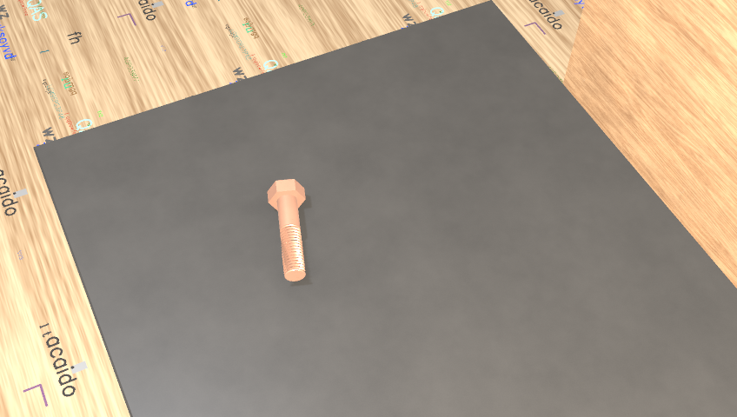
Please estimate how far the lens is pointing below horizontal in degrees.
53°
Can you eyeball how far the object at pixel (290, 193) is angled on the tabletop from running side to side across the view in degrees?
82°
